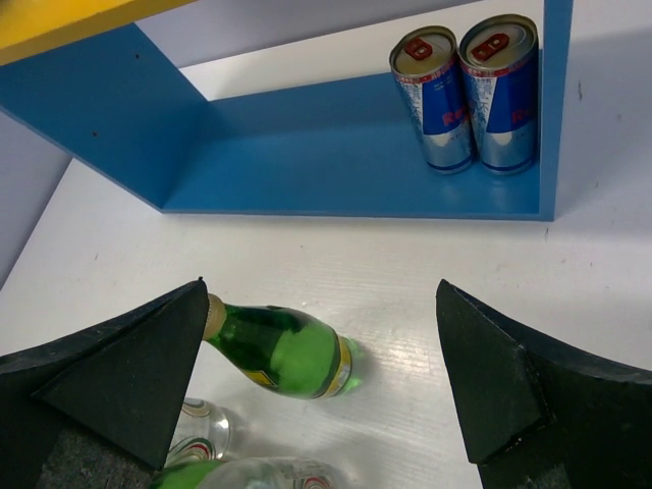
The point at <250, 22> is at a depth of 63.4 centimetres.
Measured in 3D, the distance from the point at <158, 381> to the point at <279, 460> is 21.2 centimetres.
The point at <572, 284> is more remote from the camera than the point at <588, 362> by 24.5 centimetres.
